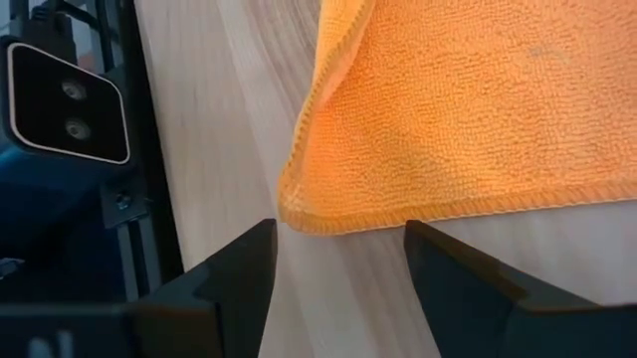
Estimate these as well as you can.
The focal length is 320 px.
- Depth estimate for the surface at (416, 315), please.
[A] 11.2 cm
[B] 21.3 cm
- [A]
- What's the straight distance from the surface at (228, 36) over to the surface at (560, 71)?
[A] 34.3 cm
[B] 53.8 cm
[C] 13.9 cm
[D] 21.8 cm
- [C]
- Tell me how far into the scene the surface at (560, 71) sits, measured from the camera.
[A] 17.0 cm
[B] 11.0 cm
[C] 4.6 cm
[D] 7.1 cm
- [B]
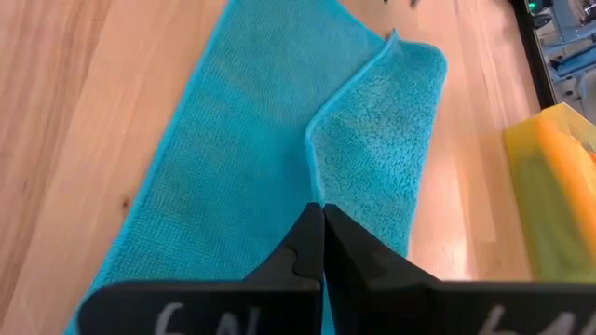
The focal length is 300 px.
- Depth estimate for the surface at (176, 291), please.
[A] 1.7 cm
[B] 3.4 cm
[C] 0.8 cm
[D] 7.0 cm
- [B]
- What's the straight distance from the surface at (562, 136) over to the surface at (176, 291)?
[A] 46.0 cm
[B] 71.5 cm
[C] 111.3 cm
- [A]
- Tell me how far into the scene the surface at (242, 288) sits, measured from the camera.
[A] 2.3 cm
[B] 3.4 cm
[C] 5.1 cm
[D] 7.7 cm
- [B]
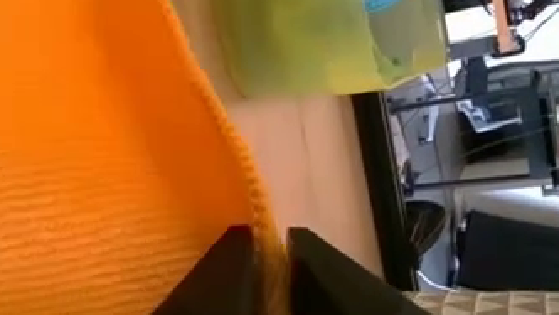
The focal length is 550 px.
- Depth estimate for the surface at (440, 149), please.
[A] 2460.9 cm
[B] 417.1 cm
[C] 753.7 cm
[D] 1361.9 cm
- [B]
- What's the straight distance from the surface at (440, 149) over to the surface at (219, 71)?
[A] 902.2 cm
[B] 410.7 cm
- [B]
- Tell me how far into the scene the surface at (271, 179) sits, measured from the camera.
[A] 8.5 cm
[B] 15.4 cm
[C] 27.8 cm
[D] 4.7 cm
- [C]
